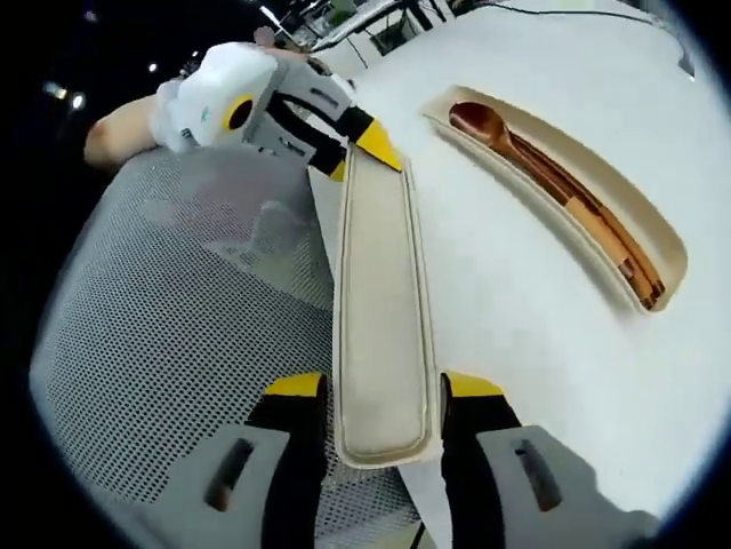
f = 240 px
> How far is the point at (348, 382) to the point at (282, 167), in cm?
32.8 cm
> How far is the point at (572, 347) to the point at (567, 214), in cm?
7.0 cm
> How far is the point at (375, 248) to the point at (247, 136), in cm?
14.0 cm
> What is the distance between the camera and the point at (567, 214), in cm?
9.6 cm
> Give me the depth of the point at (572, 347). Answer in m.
0.090 m
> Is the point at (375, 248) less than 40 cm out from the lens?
yes
